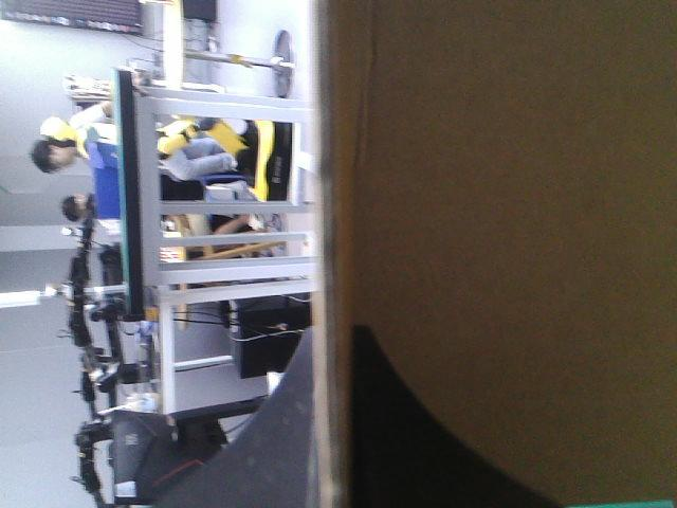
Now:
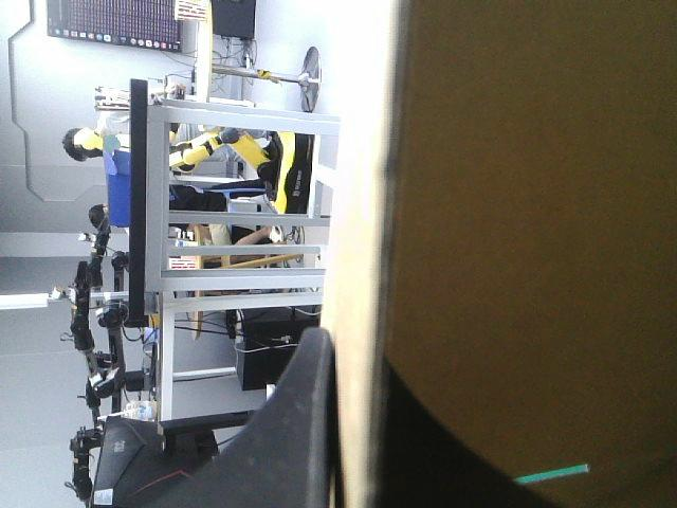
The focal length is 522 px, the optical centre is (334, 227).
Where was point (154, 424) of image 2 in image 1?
[162, 416]
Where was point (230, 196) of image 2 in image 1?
[206, 183]
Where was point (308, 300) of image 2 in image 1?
[299, 287]
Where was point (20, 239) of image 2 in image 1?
out of view
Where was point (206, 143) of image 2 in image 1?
[184, 131]
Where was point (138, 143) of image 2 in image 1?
[128, 136]
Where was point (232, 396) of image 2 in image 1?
[231, 384]
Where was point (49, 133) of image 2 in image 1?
[11, 126]
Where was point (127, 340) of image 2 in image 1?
[125, 334]
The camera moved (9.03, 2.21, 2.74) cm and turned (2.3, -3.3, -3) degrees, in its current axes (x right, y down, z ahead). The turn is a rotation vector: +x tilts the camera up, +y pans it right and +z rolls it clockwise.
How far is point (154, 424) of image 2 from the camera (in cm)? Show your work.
In image 1: (162, 416)
Lens distortion: small
With the camera's turn undone = (162, 416) rotated by (-2.3, 3.3, 3) degrees = (182, 428)
Disparity in x = 182 - 154 = 28 px
Pixels from centre = 182 - 334 = -152 px
Depth = (focal length * move right - pixels from centre * move ahead) / disparity = (522 * 9.03 - (-152) * 2.74) / 28 = (4713.66 - (-416.48)) / 28 = 5130.14 / 28 = 183.2 cm
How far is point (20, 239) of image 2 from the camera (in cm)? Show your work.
In image 1: out of view, so can't triangulate
Depth by eye ~ 597.2 cm
